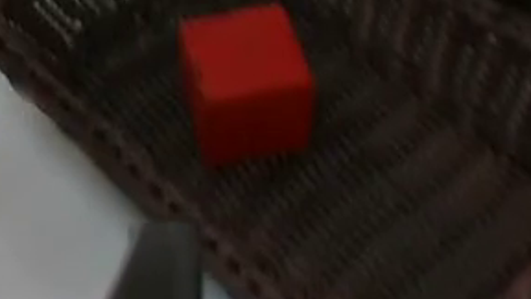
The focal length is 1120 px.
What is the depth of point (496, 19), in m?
0.52
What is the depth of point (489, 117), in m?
0.52
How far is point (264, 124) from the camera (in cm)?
50.6
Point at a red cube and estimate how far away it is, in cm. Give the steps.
Pixel: (249, 80)
Opposite edges: (237, 11), (263, 155)
Span in the image = sqrt((263 - 237)^2 + (155 - 11)^2) = 146 px
Real span ≈ 6.7 cm
Distance from the camera = focal length * real span / span in the image = 1120 * 6.7 / 146 = 51.4 cm
